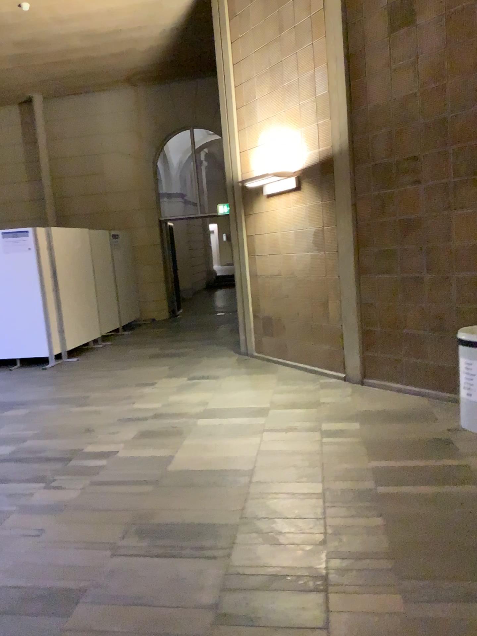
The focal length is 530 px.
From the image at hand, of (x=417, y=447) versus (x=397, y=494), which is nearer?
(x=397, y=494)

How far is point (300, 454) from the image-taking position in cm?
363

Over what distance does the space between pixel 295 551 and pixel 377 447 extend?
1.34 m

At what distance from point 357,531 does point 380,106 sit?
358 centimetres

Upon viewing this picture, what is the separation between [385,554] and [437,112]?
338cm

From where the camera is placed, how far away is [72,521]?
2.92m

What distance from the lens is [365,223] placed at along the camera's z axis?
4910mm

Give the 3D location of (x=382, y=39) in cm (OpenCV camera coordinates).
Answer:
(125, -233, 453)

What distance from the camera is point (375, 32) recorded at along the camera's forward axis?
15.0 ft

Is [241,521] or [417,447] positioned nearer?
[241,521]

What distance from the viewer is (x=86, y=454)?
12.8 ft

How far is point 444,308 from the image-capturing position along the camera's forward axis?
14.5ft

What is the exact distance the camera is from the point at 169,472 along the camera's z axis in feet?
11.4

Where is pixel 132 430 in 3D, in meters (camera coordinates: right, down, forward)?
(-0.87, 0.98, 4.36)

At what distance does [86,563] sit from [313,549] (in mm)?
1081

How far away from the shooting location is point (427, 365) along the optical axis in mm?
4613

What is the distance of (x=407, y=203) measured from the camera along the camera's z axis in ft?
14.9

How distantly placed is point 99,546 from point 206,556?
1.86 ft

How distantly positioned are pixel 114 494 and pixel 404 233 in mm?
3174

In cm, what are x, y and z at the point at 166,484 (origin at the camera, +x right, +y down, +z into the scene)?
(-45, 109, 331)
